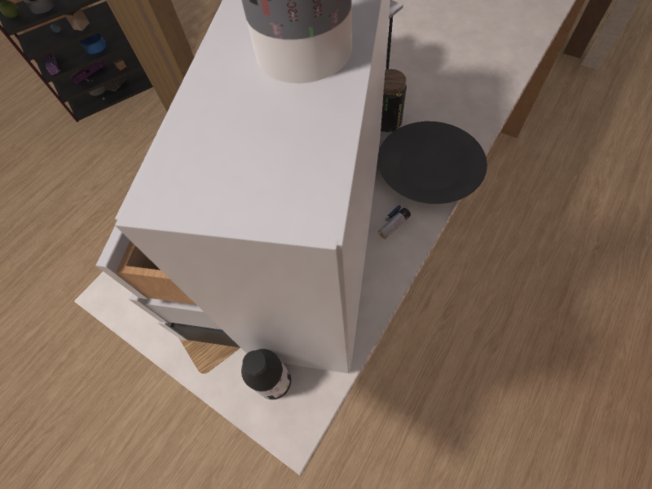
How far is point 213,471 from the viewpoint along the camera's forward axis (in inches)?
53.35

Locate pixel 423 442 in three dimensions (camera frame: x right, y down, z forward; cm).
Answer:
(33.8, 68.8, 135.3)

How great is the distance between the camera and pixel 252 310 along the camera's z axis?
1.317 feet

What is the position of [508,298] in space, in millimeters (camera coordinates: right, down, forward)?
(738, 220, 1581)

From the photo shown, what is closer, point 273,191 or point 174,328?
point 273,191

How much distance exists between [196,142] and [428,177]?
1.876 feet

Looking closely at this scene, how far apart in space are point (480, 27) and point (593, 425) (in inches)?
52.68

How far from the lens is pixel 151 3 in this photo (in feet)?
4.65

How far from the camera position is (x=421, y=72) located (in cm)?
94.6

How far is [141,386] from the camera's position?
1512 millimetres

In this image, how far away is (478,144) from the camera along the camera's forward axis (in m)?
0.80

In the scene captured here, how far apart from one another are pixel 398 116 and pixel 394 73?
0.277 ft

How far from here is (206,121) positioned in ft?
1.05

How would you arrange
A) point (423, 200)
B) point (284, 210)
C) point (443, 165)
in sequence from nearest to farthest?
point (284, 210), point (423, 200), point (443, 165)

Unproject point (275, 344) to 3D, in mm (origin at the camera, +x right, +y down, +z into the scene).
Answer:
(-68, 133, 521)

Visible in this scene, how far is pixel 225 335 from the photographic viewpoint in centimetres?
58.0

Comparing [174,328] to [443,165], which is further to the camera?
[443,165]

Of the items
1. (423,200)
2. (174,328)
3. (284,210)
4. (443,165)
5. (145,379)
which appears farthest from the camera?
(145,379)

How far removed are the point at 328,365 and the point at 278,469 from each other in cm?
97.7

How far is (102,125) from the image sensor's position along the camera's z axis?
2.24 meters

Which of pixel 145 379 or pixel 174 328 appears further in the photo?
pixel 145 379

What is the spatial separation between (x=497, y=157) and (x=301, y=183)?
6.239 ft

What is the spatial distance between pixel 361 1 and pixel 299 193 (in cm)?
24.0
